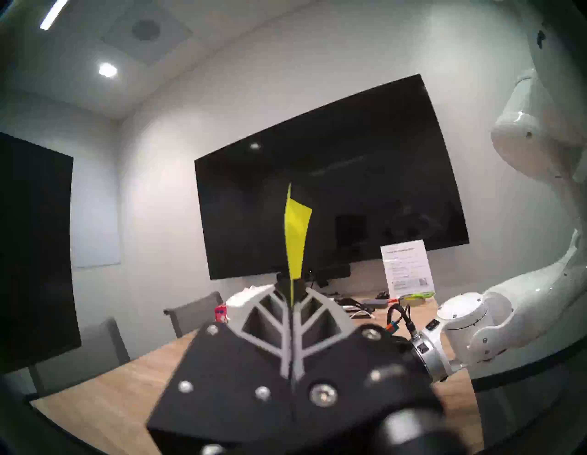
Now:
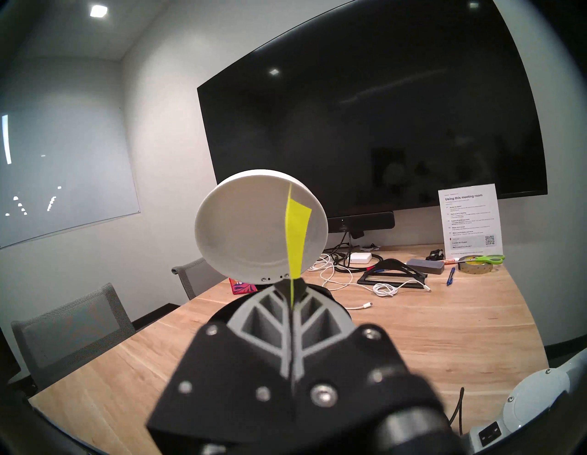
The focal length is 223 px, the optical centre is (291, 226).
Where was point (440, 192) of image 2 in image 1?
[382, 247]
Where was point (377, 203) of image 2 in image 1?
[337, 257]
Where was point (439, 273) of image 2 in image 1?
[384, 307]
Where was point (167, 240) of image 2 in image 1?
[145, 291]
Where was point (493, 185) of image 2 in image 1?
[421, 241]
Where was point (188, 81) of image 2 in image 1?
[185, 150]
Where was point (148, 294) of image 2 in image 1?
hidden
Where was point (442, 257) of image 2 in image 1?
[387, 297]
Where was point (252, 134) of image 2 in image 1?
[239, 201]
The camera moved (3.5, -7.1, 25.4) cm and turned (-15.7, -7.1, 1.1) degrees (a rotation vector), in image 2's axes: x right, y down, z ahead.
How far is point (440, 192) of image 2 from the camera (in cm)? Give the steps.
Same point in image 1: (382, 247)
Lens distortion: too large to triangulate
Depth ≈ 82.1 cm
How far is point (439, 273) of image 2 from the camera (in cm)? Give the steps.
Same point in image 1: (384, 307)
Lens distortion: too large to triangulate
Depth ≈ 72.7 cm
